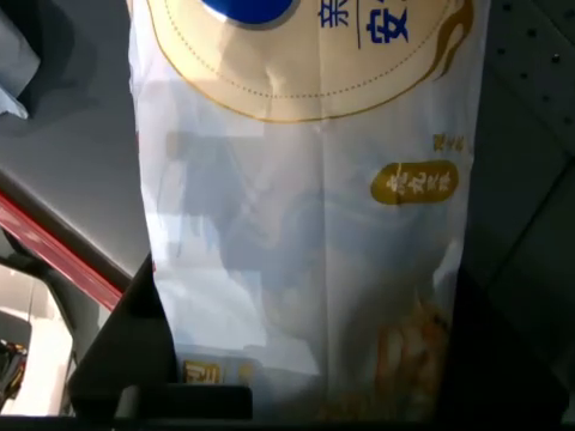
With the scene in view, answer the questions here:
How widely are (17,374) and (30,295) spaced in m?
0.167

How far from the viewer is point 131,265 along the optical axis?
226 millimetres

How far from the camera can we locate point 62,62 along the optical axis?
224 mm

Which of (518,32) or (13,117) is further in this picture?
(518,32)

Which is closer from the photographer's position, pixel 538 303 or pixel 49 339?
pixel 538 303

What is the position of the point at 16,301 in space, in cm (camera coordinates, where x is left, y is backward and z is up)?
(57.5, -79.2, -18.2)

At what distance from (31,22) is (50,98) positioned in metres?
0.048

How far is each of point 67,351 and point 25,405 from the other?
0.438ft

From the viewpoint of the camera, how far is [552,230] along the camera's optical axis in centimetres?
31.4

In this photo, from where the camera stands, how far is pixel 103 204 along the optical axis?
224 millimetres

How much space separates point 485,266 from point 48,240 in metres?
0.293

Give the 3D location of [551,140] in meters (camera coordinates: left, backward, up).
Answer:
(-0.203, -0.319, 0.058)

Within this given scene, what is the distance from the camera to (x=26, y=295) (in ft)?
2.619

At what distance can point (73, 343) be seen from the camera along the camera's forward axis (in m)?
0.834

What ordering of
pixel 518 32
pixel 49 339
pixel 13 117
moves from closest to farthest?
pixel 13 117 < pixel 518 32 < pixel 49 339

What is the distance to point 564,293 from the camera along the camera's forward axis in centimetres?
31.3

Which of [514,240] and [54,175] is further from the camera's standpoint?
[514,240]

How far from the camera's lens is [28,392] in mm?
788

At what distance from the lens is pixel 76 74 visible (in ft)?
0.740

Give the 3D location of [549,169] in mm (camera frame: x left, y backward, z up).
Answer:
(-200, -317, 35)

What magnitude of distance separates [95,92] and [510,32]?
0.905 ft

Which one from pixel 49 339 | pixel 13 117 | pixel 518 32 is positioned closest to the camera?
pixel 13 117

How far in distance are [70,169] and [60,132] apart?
23mm
